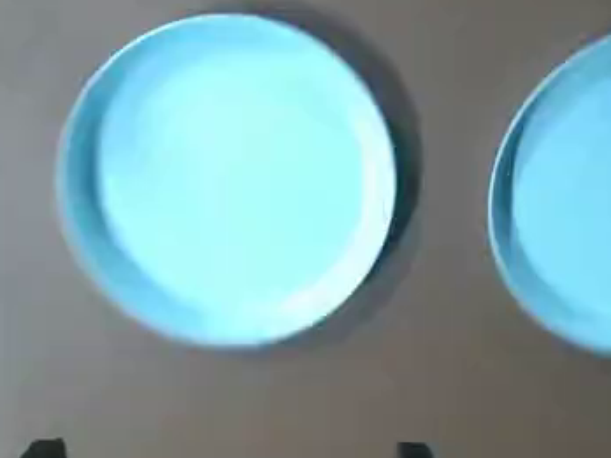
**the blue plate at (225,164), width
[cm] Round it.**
Something like 19 cm.

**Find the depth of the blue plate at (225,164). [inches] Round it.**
Looks like 15 in.

